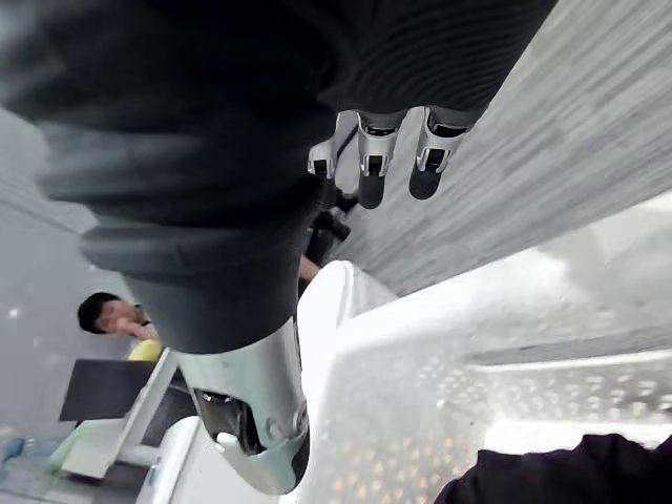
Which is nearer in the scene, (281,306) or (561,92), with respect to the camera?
(281,306)

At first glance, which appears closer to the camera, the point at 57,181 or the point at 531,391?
the point at 57,181

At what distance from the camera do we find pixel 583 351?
7.07 inches

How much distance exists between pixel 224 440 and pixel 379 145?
0.14m

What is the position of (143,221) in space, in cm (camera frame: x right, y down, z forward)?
(-3.1, -0.7, 5.3)

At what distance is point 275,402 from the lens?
7.2 centimetres

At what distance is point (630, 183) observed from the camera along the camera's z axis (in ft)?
2.09

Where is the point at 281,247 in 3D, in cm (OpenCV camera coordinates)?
(-0.9, -0.3, 6.2)

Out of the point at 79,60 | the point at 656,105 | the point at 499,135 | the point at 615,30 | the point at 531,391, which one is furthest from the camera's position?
the point at 499,135

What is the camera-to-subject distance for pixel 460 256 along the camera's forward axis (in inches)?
39.47

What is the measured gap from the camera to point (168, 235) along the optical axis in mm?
52

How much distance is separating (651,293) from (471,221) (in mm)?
951

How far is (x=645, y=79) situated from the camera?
0.69 meters

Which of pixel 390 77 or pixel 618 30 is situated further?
pixel 618 30

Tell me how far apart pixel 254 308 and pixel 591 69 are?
1167 millimetres

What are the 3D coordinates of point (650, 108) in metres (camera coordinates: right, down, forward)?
(0.681, -0.326, 0.655)

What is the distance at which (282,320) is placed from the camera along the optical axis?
6.5 centimetres

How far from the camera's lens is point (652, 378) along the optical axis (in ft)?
0.60

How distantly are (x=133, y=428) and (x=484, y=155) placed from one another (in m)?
1.44

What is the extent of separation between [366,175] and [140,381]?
4.095ft

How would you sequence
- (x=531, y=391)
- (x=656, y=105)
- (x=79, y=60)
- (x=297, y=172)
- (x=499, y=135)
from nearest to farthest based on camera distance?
(x=79, y=60) → (x=297, y=172) → (x=531, y=391) → (x=656, y=105) → (x=499, y=135)

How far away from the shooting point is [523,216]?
842mm

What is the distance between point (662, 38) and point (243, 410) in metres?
1.11
